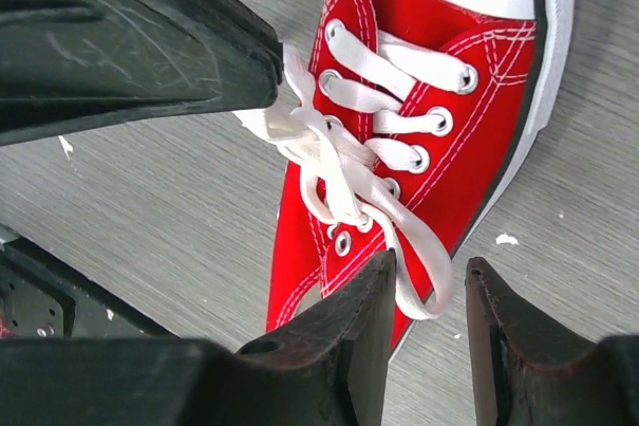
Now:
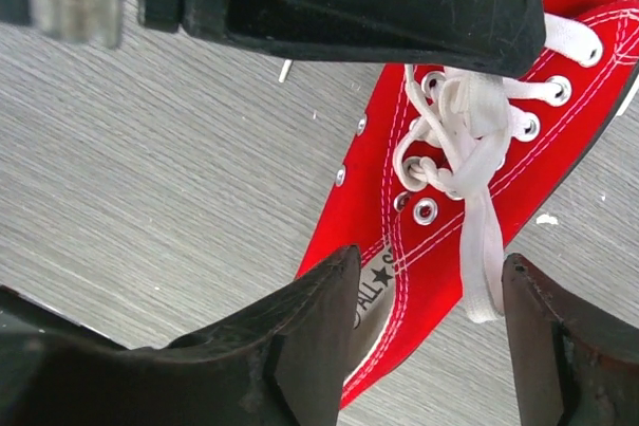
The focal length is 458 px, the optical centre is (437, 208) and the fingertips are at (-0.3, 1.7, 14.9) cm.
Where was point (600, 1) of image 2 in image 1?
[463, 27]
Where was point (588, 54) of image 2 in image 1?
[461, 81]
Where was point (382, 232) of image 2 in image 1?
[316, 261]
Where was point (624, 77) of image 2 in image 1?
[519, 96]
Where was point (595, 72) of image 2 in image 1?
[475, 97]
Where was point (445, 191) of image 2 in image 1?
[354, 224]
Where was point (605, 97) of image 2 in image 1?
[499, 119]
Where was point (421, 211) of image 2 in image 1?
[340, 243]
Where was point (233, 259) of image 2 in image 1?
[251, 277]
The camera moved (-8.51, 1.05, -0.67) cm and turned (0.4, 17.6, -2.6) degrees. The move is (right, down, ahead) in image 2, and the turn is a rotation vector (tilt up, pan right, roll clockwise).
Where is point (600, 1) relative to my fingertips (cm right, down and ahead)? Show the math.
Same point in image 1: (463, 27)
Lens distortion: small
Corrected for the turn = (463, 27) rotated by (-0.4, -17.6, 2.6) degrees = (329, 24)
Parallax in x = 329 − 600 = -271 px
Pixels from centre = 329 − 437 = -108 px
Depth = (focal length × move right − pixels from centre × move ahead) / parallax = (458 × (-8.51) − (-108) × (-0.67)) / (-271) = (-3897.58 − 72.36) / (-271) = -3969.94 / (-271) = 14.6 cm
Right of the camera = (x − centre x) × depth / focal length = (600 − 437) × 14.6 / 458 = 5.2 cm
Down from the camera = (y − centre y) × depth / focal length = (1 − 208) × 14.6 / 458 = -6.6 cm
Offset = (right, down, depth) − fingertips = (5.2, -6.6, 14.6) − (-0.3, 1.7, 14.9) = (5.5, -8.3, -0.3) cm
Between the fingers? no
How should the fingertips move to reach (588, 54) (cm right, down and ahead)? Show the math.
Same point in image 1: (461, 81)
Lens distortion: small
Corrected for the turn = (461, 81) rotated by (-0.4, -17.6, 2.6) degrees = (324, 79)
Parallax in x = 324 − 588 = -264 px
Pixels from centre = 324 − 437 = -113 px
Depth = (focal length × move right − pixels from centre × move ahead) / parallax = (458 × (-8.51) − (-113) × (-0.67)) / (-264) = (-3897.58 − 75.71) / (-264) = -3973.29 / (-264) = 15.1 cm
Right of the camera = (x − centre x) × depth / focal length = (588 − 437) × 15.1 / 458 = 5.0 cm
Down from the camera = (y − centre y) × depth / focal length = (54 − 208) × 15.1 / 458 = -5.1 cm
Offset = (right, down, depth) − fingertips = (5.0, -5.1, 15.1) − (-0.3, 1.7, 14.9) = (5.3, -6.8, 0.2) cm
Between the fingers? no
